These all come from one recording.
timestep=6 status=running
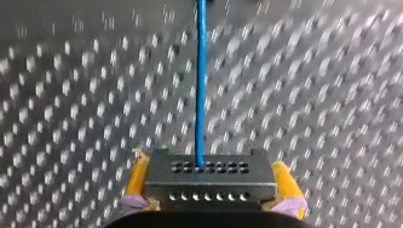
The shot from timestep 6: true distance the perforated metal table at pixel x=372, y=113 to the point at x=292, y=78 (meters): 0.06
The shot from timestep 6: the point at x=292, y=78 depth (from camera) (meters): 0.25
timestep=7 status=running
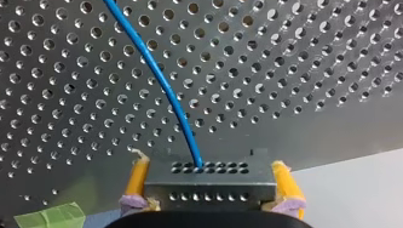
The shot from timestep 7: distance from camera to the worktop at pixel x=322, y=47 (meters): 0.30
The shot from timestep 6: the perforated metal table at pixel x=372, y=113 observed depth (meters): 0.26
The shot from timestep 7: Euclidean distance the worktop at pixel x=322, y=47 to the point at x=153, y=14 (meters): 0.14
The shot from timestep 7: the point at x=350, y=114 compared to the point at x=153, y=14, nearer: point at x=153, y=14
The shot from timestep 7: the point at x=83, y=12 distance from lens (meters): 0.29
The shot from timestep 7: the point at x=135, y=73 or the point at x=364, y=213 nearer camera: point at x=135, y=73
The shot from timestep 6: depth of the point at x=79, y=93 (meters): 0.26
